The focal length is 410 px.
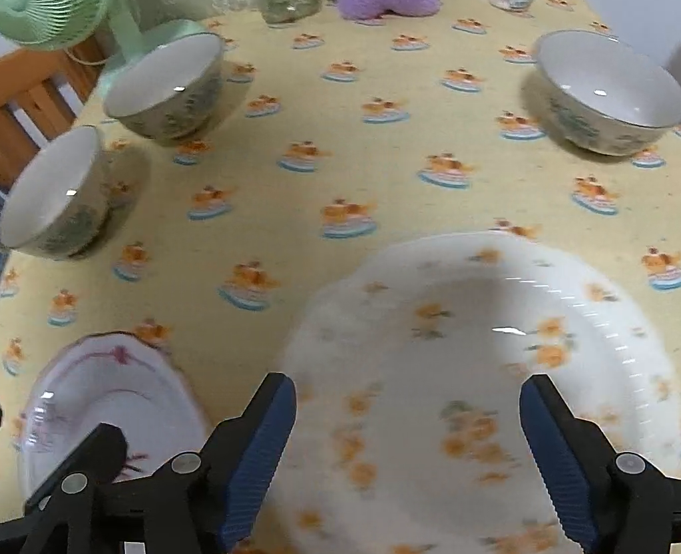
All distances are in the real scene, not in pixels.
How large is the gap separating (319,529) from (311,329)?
9.8cm

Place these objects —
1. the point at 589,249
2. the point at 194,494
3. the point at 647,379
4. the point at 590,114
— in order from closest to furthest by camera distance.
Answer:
the point at 194,494 < the point at 647,379 < the point at 590,114 < the point at 589,249

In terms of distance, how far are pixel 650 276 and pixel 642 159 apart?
0.388 ft

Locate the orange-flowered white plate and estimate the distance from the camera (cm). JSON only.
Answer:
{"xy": [482, 419], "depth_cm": 19.5}

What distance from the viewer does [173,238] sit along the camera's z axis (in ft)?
1.011

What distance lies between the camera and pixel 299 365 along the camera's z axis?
0.199m

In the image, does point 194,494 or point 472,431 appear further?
point 472,431

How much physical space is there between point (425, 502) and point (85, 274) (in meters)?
0.319

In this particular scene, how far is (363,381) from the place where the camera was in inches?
8.01

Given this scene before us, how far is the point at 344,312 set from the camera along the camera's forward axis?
20.7cm

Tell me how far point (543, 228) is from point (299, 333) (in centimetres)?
17.6

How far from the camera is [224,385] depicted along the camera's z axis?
0.245m

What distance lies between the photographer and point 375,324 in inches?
8.07

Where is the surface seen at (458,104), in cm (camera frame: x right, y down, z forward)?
(9.8, -15.1, 32.3)

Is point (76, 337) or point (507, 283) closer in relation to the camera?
point (507, 283)

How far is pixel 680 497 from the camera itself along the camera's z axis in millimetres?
54

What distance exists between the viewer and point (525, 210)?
262 mm

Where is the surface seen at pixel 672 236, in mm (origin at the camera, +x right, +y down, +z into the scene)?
(244, -31, 230)
